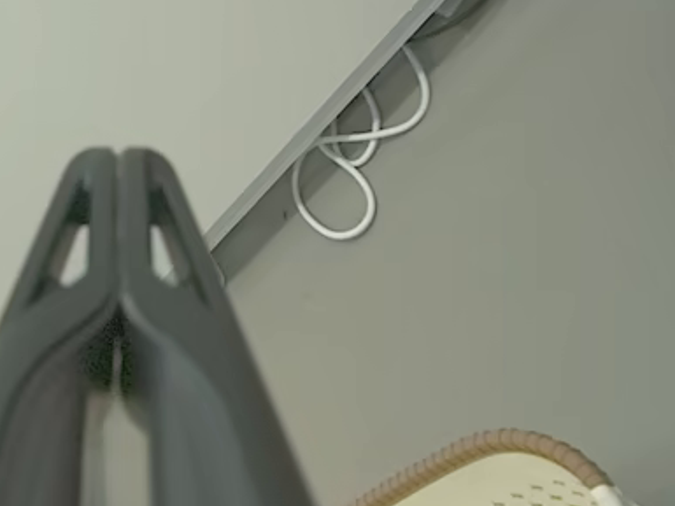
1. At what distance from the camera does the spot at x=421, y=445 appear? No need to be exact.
73 centimeters
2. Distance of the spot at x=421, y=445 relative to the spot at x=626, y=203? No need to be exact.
24 centimeters
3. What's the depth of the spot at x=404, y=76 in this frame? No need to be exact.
91 centimeters
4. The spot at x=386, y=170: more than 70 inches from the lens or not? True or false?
false
